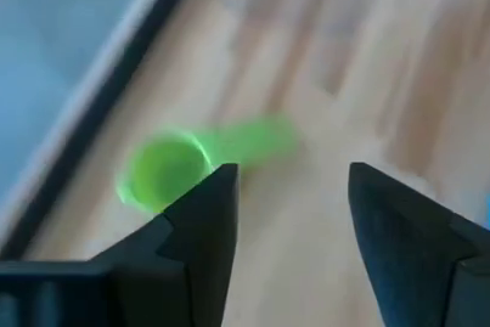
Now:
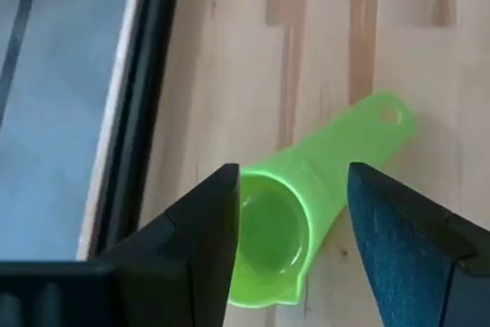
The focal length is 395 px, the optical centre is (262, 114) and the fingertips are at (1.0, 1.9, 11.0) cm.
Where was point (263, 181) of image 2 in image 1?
[188, 143]
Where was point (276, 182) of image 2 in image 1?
[195, 147]
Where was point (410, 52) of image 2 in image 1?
[307, 101]
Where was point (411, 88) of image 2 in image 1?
[300, 122]
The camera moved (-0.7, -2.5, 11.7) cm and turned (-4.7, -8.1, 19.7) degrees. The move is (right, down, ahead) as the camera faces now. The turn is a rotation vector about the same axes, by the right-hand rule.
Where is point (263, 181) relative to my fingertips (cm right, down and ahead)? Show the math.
Match in image 1: (188, 143)
Lens distortion: small
Without the rotation = (188, 143) rotated by (4.7, 8.1, -19.7) degrees = (252, 124)
Parallax in y = 124 − 181 = -57 px
Pixels from centre = 124 − 114 = 10 px
Depth = (focal length × move down − pixels from centre × move ahead) / parallax = (395 × (-2.5) − 10 × 11.7) / (-57) = (-987.5 − 117) / (-57) = -1104.5 / (-57) = 19.4 cm
Right of the camera = (x − centre x) × depth / focal length = (263 − 262) × 19.4 / 395 = 0.0 cm
Down from the camera = (y − centre y) × depth / focal length = (181 − 114) × 19.4 / 395 = 3.3 cm
Offset = (right, down, depth) − fingertips = (0.0, 3.3, 19.4) − (1.0, 1.9, 11.0) = (-1.0, 1.4, 8.4) cm
Is that point where the fingertips would close? no
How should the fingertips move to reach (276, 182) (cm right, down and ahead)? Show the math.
Match in image 1: (195, 147)
Lens distortion: small
Without the rotation = (195, 147) rotated by (4.7, 8.1, -19.7) degrees = (260, 126)
Parallax in y = 126 − 182 = -56 px
Pixels from centre = 126 − 114 = 12 px
Depth = (focal length × move down − pixels from centre × move ahead) / parallax = (395 × (-2.5) − 12 × 11.7) / (-56) = (-987.5 − 140.4) / (-56) = -1127.9 / (-56) = 20.1 cm
Right of the camera = (x − centre x) × depth / focal length = (276 − 262) × 20.1 / 395 = 0.7 cm
Down from the camera = (y − centre y) × depth / focal length = (182 − 114) × 20.1 / 395 = 3.5 cm
Offset = (right, down, depth) − fingertips = (0.7, 3.5, 20.1) − (1.0, 1.9, 11.0) = (-0.3, 1.6, 9.1) cm
Is that point where the fingertips would close? no
